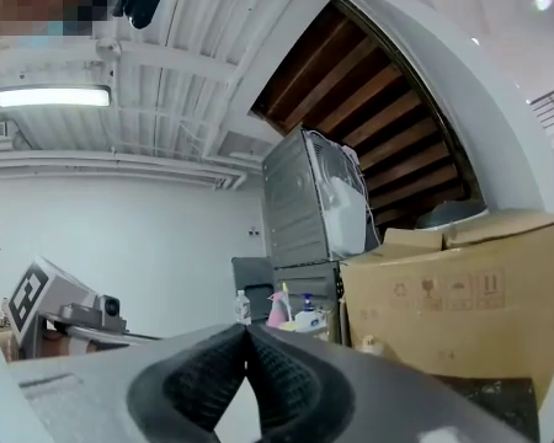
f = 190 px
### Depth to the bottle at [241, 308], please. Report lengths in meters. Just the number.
0.82

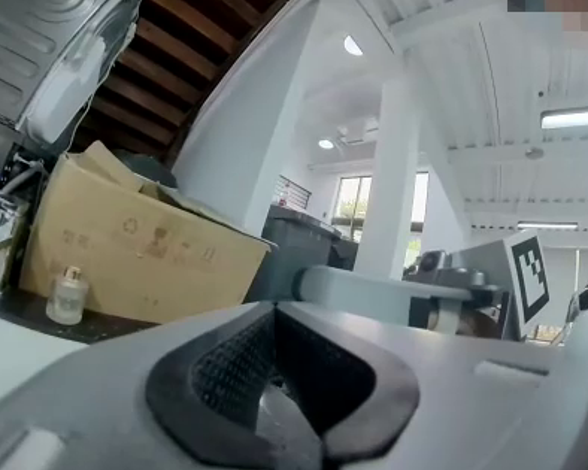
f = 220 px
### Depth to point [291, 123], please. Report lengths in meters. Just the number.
0.94

